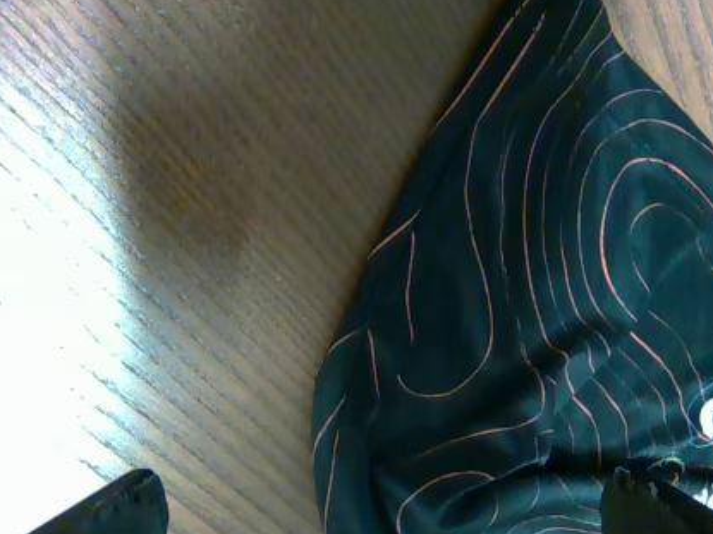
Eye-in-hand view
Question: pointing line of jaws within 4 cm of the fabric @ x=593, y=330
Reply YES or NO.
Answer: NO.

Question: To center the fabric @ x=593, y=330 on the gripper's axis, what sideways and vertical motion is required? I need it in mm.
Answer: right 81, down 34

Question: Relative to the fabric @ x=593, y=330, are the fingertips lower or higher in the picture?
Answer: Lower.

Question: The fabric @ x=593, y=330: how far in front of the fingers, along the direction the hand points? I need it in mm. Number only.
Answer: 118

